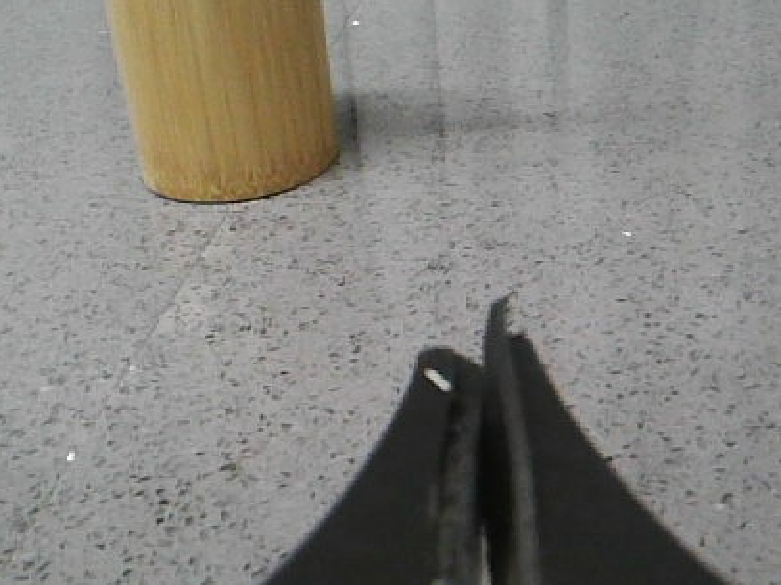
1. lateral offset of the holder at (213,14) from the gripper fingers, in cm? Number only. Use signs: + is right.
-9.2
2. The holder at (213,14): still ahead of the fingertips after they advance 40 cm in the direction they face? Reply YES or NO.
NO
